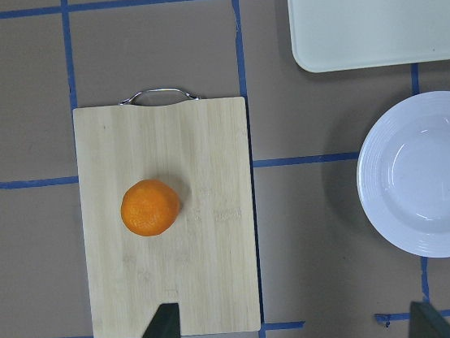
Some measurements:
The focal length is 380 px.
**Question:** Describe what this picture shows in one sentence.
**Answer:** An overhead view of a grey surface marked with blue lines, with a round orange fruit on a light wooden board, a white plate to the right, part of a white tray at the top, and two dark gripper fingertips at the bottom edge.

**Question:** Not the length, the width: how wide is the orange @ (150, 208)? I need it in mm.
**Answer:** approx. 69 mm

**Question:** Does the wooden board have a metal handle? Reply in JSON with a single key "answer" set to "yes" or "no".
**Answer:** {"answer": "yes"}

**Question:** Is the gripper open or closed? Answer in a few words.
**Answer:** It is open.

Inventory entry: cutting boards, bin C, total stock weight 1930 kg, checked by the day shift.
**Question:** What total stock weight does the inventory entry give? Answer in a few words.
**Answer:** 1930 kg

